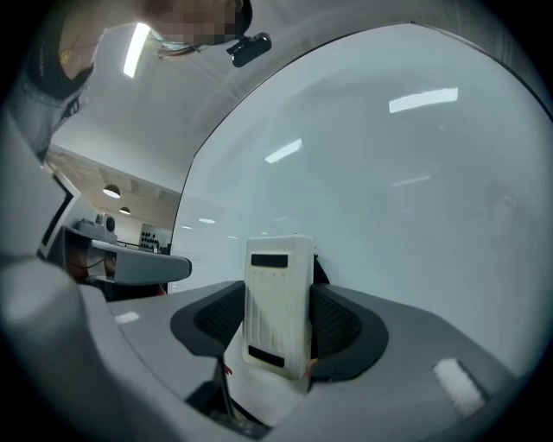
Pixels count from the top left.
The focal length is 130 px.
Between the eraser @ <279, 305> and the point at <198, 108>, the one closer to the camera is the eraser @ <279, 305>.
Looking through the camera, the point at <391, 212> is about 92 millimeters away.
In camera coordinates, the point at <171, 178> has a depth of 2003 millimeters.
The distance from the camera to the point at <174, 201> is 5313 millimeters.
Comparing the point at <294, 171> and the point at <399, 220>, the smaller distance from the camera belongs to the point at <399, 220>.
The distance between the lens and the point at <206, 198> is 362 millimeters.
As the crow flies, the eraser @ <279, 305> to the point at <391, 212> is 120 millimeters.
Measured point to point, the point at <198, 108> and the point at <206, 198> are 2900 millimeters apart.
